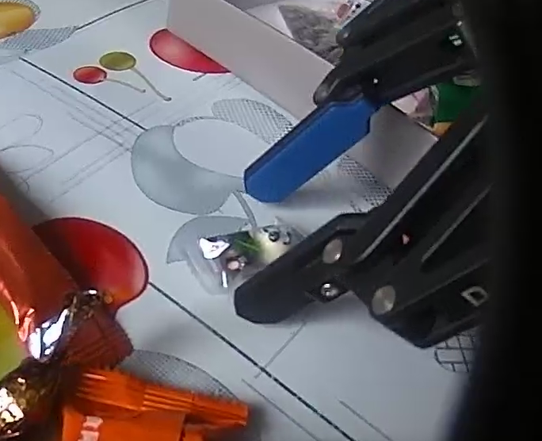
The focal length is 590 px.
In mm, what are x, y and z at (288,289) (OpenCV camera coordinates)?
(6, 21, 180)

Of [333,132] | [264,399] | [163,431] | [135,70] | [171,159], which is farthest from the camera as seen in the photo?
[135,70]

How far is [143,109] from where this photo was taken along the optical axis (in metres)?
0.272

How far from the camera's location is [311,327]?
0.205 meters

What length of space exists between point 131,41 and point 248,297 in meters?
0.189

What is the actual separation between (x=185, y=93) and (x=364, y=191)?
10.0 cm

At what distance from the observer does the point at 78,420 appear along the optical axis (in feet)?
0.469

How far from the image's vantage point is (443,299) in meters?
0.138

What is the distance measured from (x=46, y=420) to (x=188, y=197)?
115 mm

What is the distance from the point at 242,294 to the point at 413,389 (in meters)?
0.069

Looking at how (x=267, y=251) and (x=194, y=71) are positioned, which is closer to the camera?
(x=267, y=251)

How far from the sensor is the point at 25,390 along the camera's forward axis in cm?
14.3

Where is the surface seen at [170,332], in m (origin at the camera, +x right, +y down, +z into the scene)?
(-0.033, 0.037, 0.191)

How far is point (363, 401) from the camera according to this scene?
19.0 centimetres

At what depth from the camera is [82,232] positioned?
21.3cm

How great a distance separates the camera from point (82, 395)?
15.2cm

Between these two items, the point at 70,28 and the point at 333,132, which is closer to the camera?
the point at 333,132

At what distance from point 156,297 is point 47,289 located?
1.53 inches

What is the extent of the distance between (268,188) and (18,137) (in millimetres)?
112

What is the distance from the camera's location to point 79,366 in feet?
0.521

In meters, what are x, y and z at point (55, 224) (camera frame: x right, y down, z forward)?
(-0.081, 0.001, 0.212)

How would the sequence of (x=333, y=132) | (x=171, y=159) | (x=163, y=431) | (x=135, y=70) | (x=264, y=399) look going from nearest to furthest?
(x=163, y=431) → (x=264, y=399) → (x=333, y=132) → (x=171, y=159) → (x=135, y=70)

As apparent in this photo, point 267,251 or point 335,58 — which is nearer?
point 267,251
